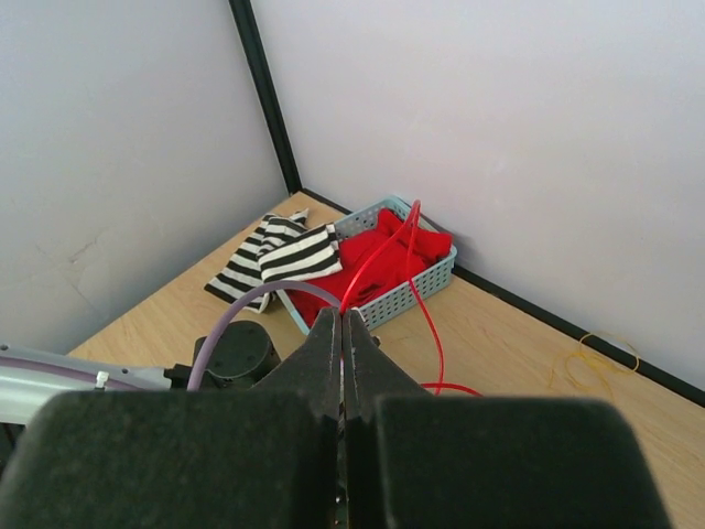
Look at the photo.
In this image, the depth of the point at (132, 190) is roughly 0.851 m.
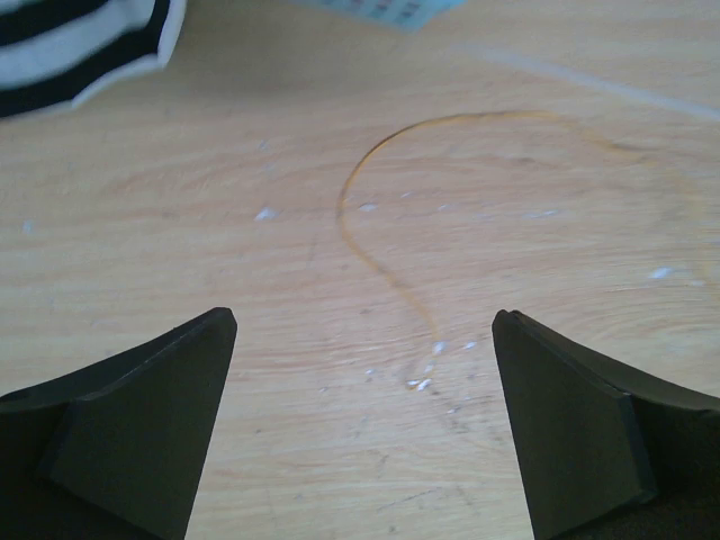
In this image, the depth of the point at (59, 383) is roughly 0.085 m.
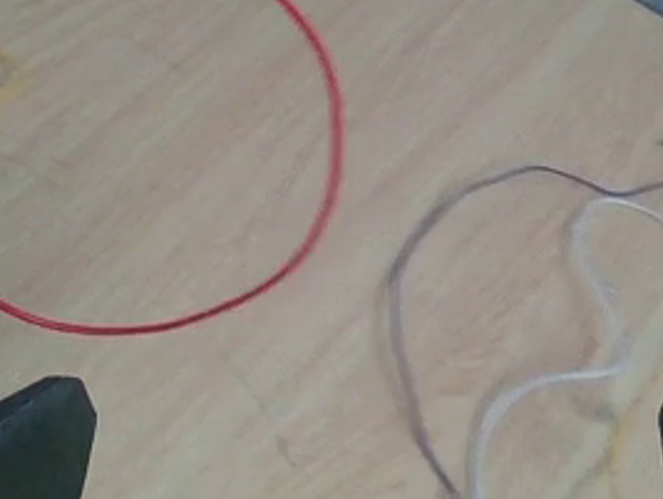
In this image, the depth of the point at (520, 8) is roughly 0.609 m.
